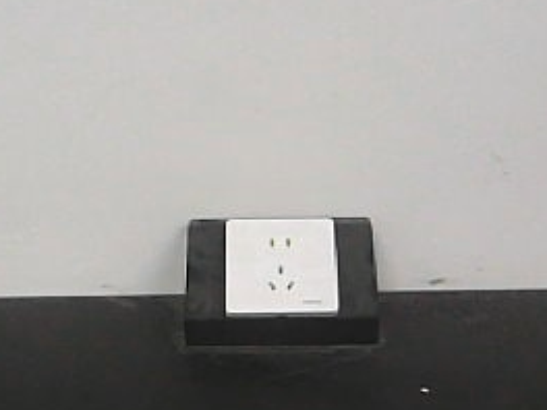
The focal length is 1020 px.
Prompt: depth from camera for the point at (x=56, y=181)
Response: Depth: 79.4 centimetres.

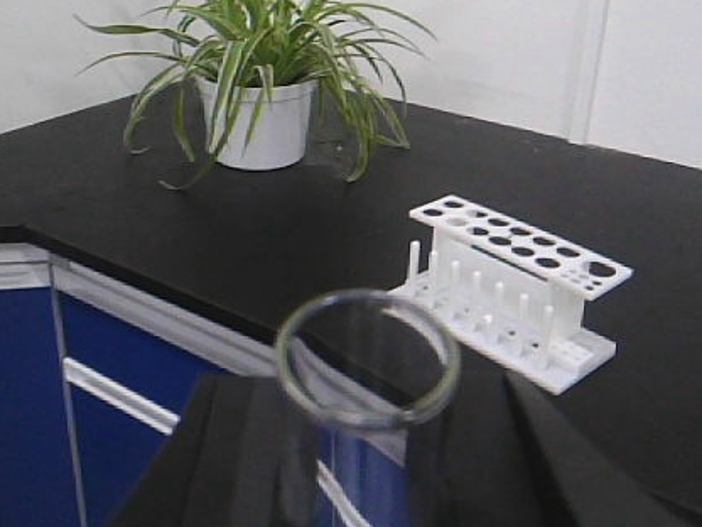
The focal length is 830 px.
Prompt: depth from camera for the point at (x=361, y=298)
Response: Depth: 11.2 centimetres.

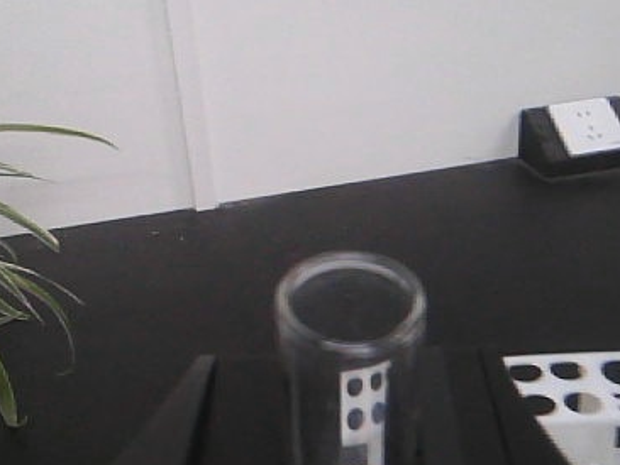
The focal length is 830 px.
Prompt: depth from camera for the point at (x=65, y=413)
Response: Depth: 69.7 centimetres.

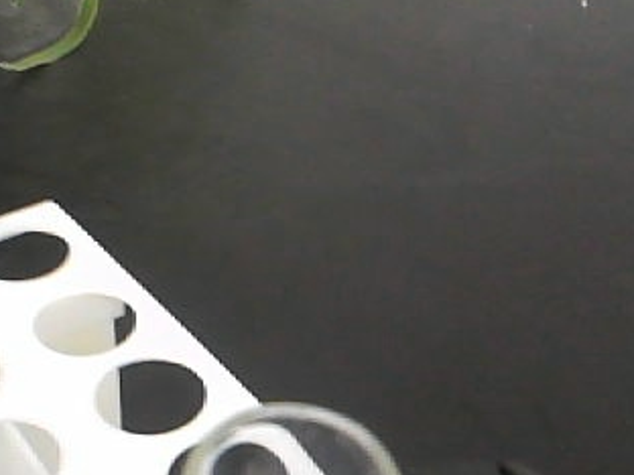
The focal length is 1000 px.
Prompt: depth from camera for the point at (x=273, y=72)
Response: Depth: 53.4 centimetres.

